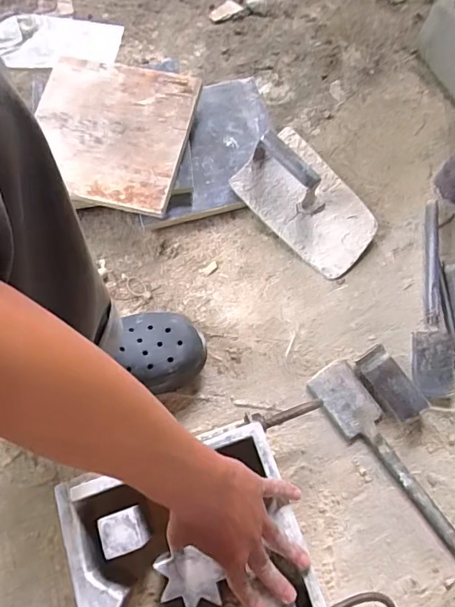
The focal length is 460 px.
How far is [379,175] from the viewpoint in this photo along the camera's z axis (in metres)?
0.79

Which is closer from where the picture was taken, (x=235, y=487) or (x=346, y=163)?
(x=235, y=487)

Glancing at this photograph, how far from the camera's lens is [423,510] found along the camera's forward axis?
595mm

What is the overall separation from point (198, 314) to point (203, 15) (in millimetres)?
647

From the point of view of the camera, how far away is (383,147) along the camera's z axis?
2.654 feet

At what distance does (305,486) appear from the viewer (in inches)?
23.68

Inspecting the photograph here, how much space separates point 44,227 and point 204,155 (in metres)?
0.51

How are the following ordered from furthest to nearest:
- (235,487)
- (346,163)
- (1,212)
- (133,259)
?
(346,163)
(133,259)
(235,487)
(1,212)

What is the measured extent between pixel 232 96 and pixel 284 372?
48.5 cm

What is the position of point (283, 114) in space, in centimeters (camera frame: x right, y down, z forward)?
(10.0, -33.9, 81.8)

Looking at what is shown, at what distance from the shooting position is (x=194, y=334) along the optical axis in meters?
0.61

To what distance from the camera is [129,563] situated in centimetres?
51.7

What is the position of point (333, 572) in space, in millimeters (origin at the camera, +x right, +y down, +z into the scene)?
(131, 331, 562)

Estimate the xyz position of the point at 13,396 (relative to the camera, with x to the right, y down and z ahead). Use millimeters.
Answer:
(-96, 42, 206)

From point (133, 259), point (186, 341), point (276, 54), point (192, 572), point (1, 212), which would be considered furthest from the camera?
point (276, 54)

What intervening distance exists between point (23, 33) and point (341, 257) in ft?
2.38

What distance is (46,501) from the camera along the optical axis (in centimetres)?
59.1

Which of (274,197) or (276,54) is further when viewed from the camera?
(276,54)

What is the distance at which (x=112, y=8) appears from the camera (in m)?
0.92

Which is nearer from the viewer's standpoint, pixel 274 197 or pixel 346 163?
pixel 274 197

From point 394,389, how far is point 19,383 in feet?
1.72

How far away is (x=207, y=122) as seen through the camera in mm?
776

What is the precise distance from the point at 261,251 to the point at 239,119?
246 mm
